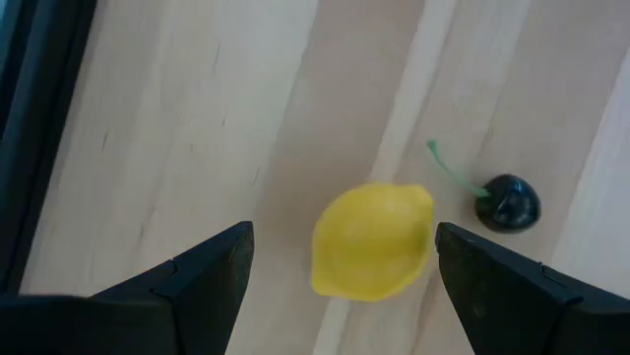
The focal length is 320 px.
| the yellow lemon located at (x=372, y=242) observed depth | 11.8 centimetres |
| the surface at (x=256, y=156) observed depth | 14.8 centimetres |
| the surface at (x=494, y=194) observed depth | 14.2 centimetres |
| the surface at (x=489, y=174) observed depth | 14.7 centimetres |
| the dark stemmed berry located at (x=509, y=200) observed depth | 13.8 centimetres |
